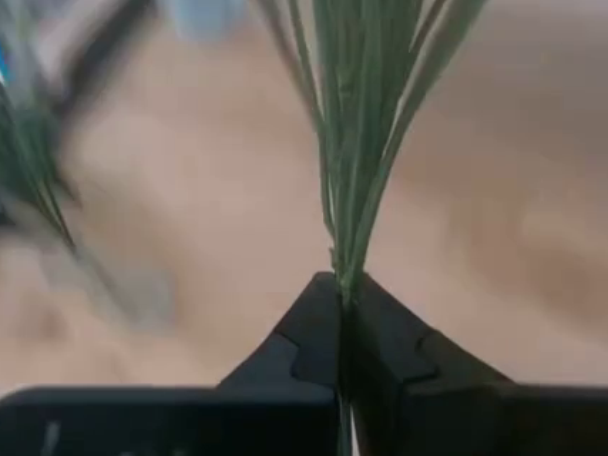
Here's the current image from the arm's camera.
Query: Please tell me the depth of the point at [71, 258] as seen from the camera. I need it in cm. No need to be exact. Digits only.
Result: 44
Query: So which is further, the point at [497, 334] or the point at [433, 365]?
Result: point at [497, 334]
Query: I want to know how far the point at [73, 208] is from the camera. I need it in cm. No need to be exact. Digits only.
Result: 47
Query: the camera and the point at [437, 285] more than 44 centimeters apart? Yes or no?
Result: No.
